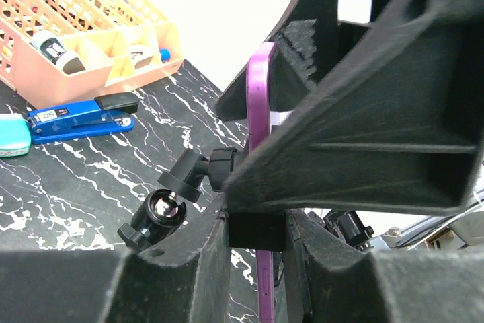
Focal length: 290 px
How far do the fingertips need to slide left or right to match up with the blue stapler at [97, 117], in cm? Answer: left 23.6 centimetres
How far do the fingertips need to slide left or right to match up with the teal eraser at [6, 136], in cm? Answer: left 30.0 centimetres
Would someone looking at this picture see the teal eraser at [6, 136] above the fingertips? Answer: yes
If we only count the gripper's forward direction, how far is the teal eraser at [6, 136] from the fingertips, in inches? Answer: 6.3 inches
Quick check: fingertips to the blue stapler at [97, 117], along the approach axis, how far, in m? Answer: 0.238 metres
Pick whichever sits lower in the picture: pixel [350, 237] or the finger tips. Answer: pixel [350, 237]
